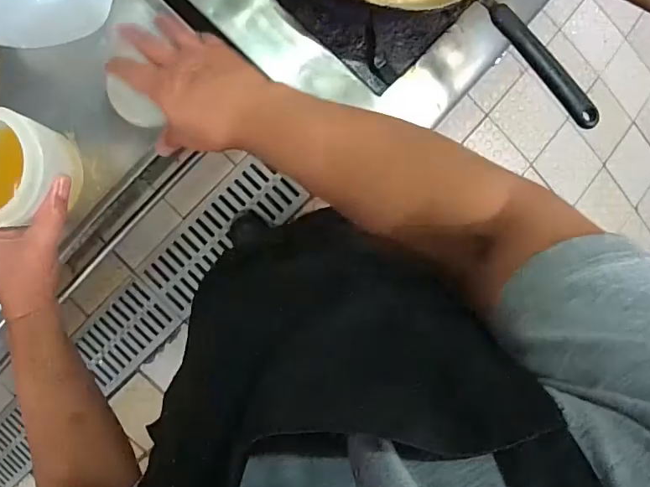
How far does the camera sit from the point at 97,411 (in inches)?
16.15

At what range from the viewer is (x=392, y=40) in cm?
57.7

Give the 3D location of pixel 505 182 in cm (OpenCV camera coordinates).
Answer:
(11.3, -3.5, 30.7)

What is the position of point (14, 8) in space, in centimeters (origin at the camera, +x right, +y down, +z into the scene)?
(-27.8, -20.1, 36.3)

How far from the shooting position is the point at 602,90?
55.76 inches

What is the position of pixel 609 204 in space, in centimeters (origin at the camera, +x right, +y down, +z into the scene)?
(90.3, -9.4, 146.3)

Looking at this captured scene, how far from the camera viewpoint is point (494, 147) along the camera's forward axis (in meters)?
1.430

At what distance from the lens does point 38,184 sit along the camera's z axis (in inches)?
13.36

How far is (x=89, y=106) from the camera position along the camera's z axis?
530mm

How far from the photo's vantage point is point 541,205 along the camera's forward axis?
29.8 centimetres

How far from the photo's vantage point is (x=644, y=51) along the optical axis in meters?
1.464

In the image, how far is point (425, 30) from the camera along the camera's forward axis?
58.3 cm
